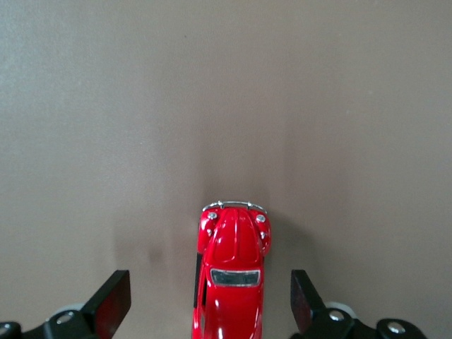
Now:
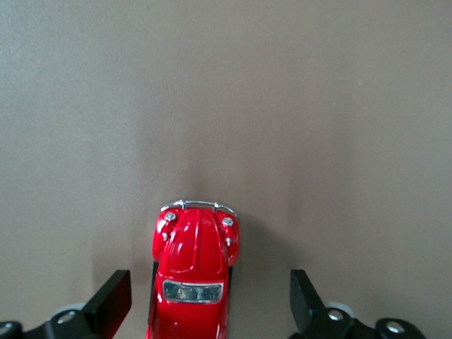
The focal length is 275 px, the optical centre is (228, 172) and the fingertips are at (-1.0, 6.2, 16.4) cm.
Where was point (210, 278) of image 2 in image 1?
[249, 266]
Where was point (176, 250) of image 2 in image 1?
[218, 243]
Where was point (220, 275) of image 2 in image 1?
[257, 263]
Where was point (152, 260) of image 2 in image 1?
[196, 252]
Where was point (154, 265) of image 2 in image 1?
[197, 256]
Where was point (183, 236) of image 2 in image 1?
[225, 232]
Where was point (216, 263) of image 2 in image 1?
[253, 253]
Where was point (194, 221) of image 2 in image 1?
[233, 218]
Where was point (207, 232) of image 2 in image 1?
[244, 227]
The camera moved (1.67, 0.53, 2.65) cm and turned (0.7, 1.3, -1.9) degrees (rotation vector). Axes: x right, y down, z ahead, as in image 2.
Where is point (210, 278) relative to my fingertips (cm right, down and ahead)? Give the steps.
Same point in image 1: (249, 266)
Lens distortion: small
Corrected for the turn = (249, 266) rotated by (-0.7, -1.3, 1.9) degrees = (240, 270)
Disparity in x = 240 - 210 = 30 px
Pixels from centre = 240 - 228 = 12 px
Depth = (focal length * move right - pixels from centre * move ahead) / disparity = (275 * 1.67 - 12 * 2.65) / 30 = (459.25 - 31.8) / 30 = 427.45 / 30 = 14.2 cm
Right of the camera = (x - centre x) * depth / focal length = (210 - 228) * 14.2 / 275 = -0.9 cm
Down from the camera = (y - centre y) * depth / focal length = (278 - 172) * 14.2 / 275 = 5.5 cm
From the fingertips = (right, down, depth) - fingertips = (-0.9, 5.5, 14.2) - (-1.0, 6.2, 16.4) = (0.1, -0.7, -2.2) cm
Would closing now pinch that exact spot? yes
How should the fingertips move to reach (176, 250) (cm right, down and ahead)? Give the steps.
Same point in image 1: (218, 243)
Lens distortion: small
Corrected for the turn = (218, 243) rotated by (-0.7, -1.3, 1.9) degrees = (209, 246)
Disparity in x = 209 - 176 = 33 px
Pixels from centre = 209 - 228 = -19 px
Depth = (focal length * move right - pixels from centre * move ahead) / disparity = (275 * 1.67 - (-19) * 2.65) / 33 = (459.25 - (-50.35)) / 33 = 509.6 / 33 = 15.4 cm
Right of the camera = (x - centre x) * depth / focal length = (176 - 228) * 15.4 / 275 = -2.9 cm
Down from the camera = (y - centre y) * depth / focal length = (250 - 172) * 15.4 / 275 = 4.4 cm
From the fingertips = (right, down, depth) - fingertips = (-2.9, 4.4, 15.4) - (-1.0, 6.2, 16.4) = (-1.9, -1.8, -1.0) cm
Would closing now pinch that exact spot? no
